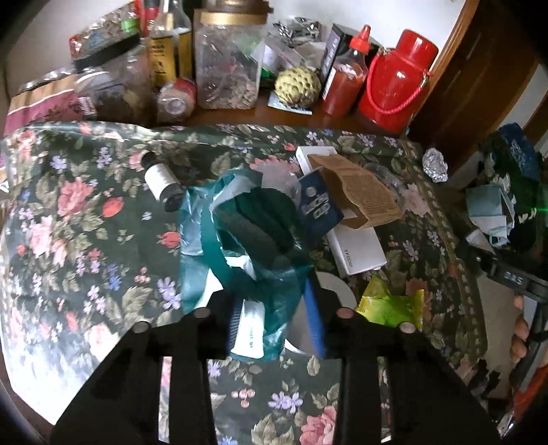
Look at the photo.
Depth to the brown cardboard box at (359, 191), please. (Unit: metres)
approx. 0.156 metres
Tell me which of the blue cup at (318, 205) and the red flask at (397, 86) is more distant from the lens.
the red flask
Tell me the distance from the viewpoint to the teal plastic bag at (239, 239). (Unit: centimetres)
approx. 9.7 centimetres
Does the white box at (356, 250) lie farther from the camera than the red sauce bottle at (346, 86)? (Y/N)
N
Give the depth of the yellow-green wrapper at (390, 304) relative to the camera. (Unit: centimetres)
approx. 14.6 centimetres
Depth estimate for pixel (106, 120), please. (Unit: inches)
approx. 6.9 inches
